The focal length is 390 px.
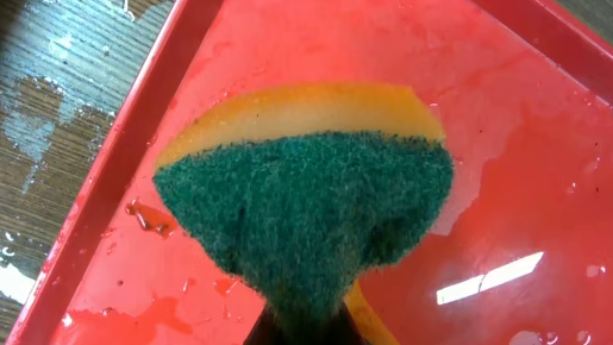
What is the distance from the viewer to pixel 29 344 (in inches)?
6.58

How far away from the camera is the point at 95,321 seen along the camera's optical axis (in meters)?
0.178

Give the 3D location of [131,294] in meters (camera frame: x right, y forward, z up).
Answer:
(-0.082, 0.179, -0.057)

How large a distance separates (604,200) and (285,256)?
0.733 ft

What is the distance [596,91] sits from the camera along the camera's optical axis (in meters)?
0.204

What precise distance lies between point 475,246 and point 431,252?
2.6 centimetres

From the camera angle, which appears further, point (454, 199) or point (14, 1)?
point (454, 199)

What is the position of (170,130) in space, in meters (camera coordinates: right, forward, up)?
(-0.060, 0.173, 0.019)

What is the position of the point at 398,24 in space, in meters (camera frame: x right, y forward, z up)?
(0.043, 0.183, 0.070)

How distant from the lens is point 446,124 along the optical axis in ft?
0.638

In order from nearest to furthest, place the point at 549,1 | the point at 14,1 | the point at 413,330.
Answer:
the point at 14,1
the point at 549,1
the point at 413,330

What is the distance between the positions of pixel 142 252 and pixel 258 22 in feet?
0.386

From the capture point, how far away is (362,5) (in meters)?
0.179

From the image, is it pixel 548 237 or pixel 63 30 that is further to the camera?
pixel 548 237

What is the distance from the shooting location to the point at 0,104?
0.161 m

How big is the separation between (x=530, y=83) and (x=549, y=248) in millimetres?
93

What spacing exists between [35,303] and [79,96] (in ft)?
0.294

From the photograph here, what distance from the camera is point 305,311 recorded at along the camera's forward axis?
2.98 inches

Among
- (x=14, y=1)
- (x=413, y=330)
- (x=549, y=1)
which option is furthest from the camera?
(x=413, y=330)

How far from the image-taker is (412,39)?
185 mm

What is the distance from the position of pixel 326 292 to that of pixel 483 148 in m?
0.156

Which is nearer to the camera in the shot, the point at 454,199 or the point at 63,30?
the point at 63,30

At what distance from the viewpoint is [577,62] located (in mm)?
195
